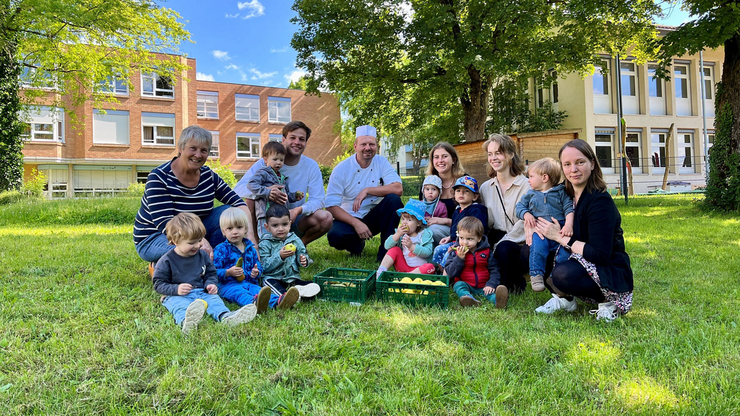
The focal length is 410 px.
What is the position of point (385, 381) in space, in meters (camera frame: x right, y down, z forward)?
(0.08, 0.92, 2.17)

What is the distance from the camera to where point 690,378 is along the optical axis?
2186 mm

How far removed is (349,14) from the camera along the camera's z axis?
14.0m

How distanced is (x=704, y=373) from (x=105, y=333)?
3.70 meters

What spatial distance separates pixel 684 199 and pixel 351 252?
42.4 ft

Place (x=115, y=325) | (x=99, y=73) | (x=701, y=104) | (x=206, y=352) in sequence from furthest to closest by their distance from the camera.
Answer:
(x=701, y=104), (x=99, y=73), (x=115, y=325), (x=206, y=352)

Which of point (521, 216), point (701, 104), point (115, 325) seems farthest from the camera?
point (701, 104)

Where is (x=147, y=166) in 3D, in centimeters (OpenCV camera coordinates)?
(-1548, -288, 2859)

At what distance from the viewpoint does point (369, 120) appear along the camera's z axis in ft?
57.6

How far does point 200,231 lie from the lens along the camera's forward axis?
3.35 meters

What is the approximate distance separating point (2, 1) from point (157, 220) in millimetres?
12612

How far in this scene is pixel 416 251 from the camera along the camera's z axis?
4309 millimetres

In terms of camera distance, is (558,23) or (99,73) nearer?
(558,23)

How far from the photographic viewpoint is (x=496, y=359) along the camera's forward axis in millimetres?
2426

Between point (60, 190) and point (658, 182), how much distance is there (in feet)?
114

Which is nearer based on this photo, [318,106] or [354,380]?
[354,380]

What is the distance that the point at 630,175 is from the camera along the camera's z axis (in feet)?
54.2

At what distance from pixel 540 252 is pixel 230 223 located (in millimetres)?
2768

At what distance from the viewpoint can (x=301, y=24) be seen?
49.1 ft

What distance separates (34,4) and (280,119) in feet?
69.0

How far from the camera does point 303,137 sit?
16.5 ft

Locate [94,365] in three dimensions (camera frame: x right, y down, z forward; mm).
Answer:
(-1567, 898, 2340)
